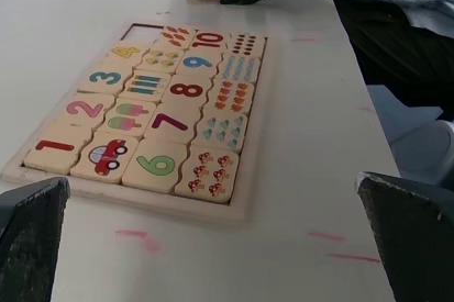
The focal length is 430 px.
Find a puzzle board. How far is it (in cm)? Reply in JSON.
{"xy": [155, 131], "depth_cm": 25.0}
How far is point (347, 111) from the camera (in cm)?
27.1
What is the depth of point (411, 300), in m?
0.082
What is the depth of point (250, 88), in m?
0.284
